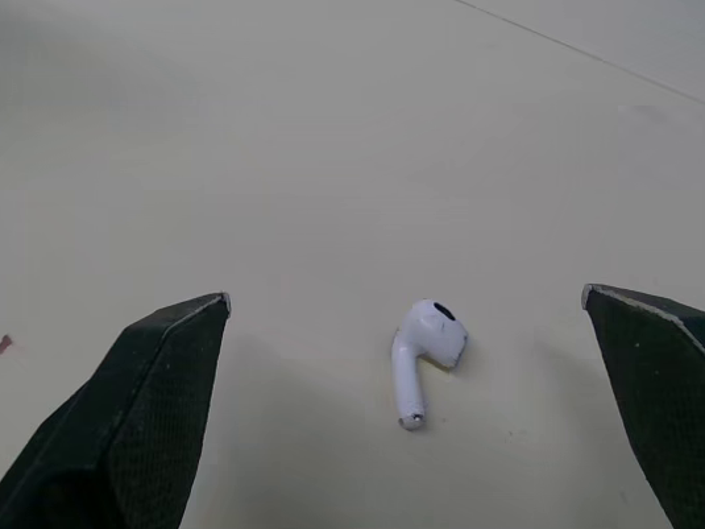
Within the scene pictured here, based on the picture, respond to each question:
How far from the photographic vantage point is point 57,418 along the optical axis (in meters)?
0.062

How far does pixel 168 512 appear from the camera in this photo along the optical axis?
0.070 m

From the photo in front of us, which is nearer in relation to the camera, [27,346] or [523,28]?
[27,346]

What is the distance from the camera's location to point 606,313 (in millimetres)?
93

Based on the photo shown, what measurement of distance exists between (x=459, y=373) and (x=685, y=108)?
18.0 centimetres

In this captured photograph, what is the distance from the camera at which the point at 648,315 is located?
3.12 inches

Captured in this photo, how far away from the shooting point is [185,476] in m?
0.077

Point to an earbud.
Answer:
(421, 350)

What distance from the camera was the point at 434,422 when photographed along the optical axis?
12.4cm

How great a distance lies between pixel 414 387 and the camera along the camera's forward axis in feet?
0.407

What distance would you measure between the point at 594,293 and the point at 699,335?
0.029 metres

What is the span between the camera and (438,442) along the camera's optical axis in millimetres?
121

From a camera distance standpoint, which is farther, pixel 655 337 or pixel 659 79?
pixel 659 79

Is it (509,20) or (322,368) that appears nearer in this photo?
(322,368)

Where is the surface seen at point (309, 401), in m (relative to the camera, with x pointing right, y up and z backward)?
(-0.010, -0.033, -0.123)

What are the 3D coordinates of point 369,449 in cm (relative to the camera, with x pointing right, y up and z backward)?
(0.4, -4.2, -11.8)
